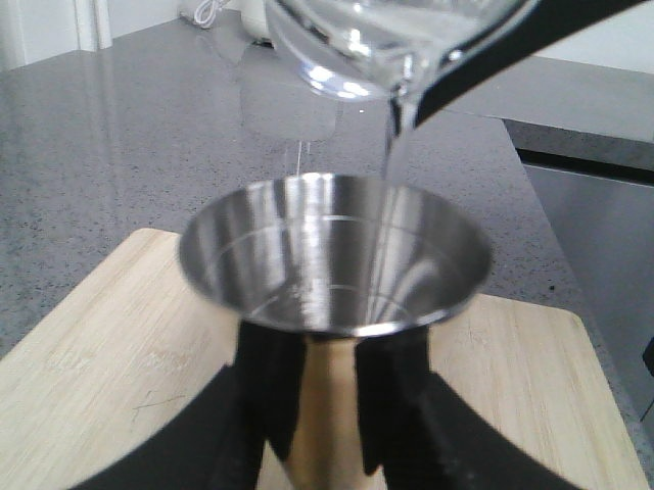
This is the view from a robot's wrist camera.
Of the spot at pixel (478, 255) and the spot at pixel (316, 34), the one farther from the camera is the spot at pixel (316, 34).
The distance between the lens and the spot at pixel (475, 429) is seventy-six millimetres.
For the spot at pixel (465, 41) versus the spot at pixel (37, 116), closer to the camera is the spot at pixel (465, 41).
The range from the camera to the spot at pixel (448, 224) is eighty-nine millimetres.
